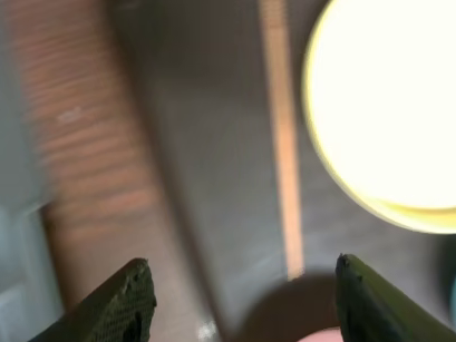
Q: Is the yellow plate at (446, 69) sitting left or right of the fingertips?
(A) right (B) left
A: A
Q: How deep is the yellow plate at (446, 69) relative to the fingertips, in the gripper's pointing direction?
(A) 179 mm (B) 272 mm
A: A
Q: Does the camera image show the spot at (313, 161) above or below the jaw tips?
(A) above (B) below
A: A
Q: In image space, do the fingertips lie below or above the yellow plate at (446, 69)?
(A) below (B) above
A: A
